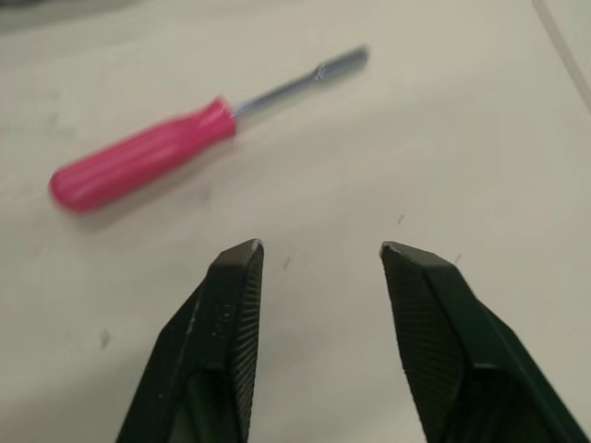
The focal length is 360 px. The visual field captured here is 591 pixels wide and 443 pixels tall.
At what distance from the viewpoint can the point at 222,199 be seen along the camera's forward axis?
0.580 ft

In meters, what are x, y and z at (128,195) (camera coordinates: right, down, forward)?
(-0.079, -0.014, 0.170)

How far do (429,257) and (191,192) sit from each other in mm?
126

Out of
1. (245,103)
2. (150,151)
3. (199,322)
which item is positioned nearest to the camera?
(199,322)

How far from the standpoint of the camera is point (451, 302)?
0.219 feet

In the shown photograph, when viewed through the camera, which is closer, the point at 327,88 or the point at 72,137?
the point at 72,137

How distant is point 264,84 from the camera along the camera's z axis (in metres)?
0.192

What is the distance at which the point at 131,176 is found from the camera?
6.20 inches

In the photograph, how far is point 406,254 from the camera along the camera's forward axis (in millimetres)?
86

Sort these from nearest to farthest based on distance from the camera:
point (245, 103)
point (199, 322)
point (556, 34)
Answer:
point (199, 322)
point (245, 103)
point (556, 34)

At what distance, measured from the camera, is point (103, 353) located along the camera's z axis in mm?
153

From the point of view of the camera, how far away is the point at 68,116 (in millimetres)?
171

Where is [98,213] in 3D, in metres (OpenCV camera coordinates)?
(-0.091, -0.005, 0.166)

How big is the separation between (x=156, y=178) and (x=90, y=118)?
47 mm

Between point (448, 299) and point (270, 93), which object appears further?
point (270, 93)

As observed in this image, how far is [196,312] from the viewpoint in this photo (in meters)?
0.067

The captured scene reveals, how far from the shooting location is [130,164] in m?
0.157

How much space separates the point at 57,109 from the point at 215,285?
154 mm

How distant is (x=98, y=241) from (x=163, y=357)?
12.3cm

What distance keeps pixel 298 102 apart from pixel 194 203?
0.077 metres

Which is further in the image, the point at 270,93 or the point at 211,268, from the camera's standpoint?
the point at 270,93

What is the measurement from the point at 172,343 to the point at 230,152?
132 mm

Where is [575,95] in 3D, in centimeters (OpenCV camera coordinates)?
(18.5, -8.6, 23.6)
